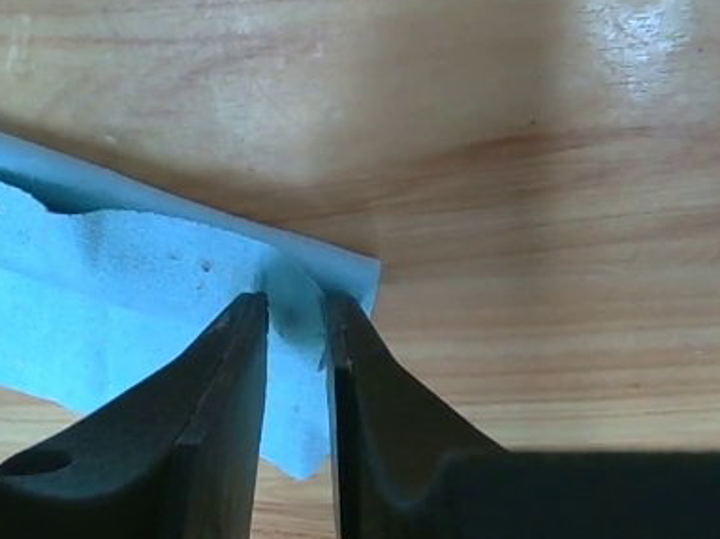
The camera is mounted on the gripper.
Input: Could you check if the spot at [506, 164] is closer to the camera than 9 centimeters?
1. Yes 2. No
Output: 2
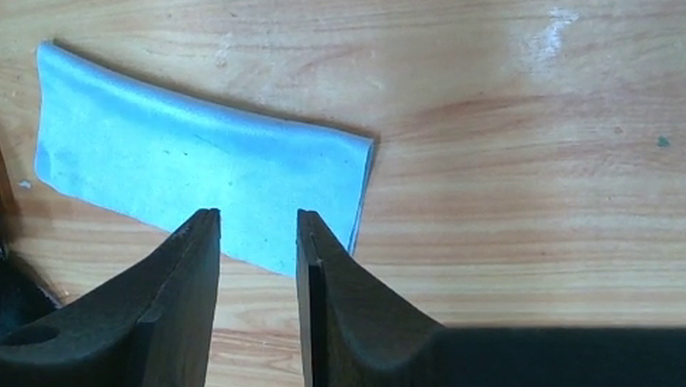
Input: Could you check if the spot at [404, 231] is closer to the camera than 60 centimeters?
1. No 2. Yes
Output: 2
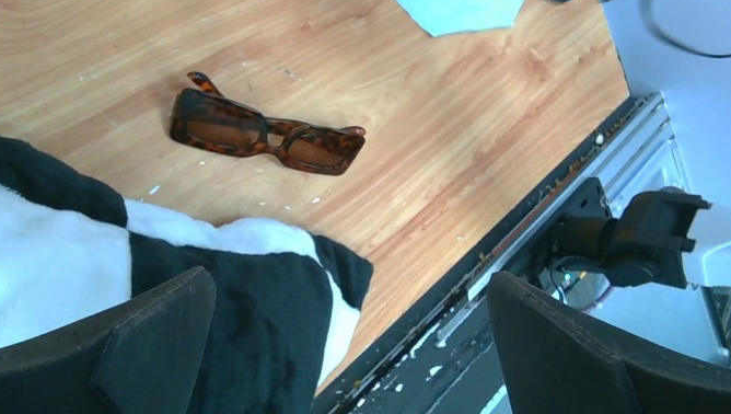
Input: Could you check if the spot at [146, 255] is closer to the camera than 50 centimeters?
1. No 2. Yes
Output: 2
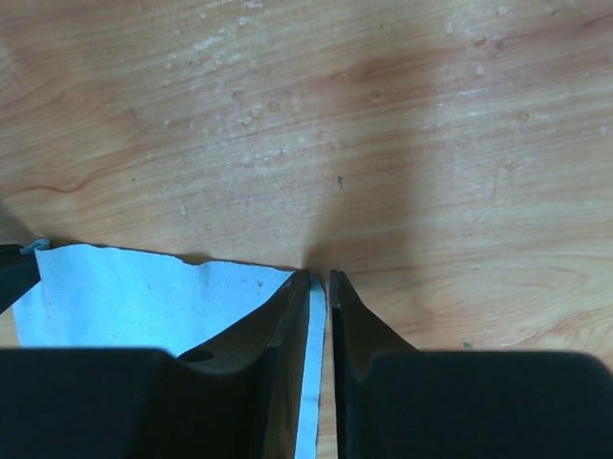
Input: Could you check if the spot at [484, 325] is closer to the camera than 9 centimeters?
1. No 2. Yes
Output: 1
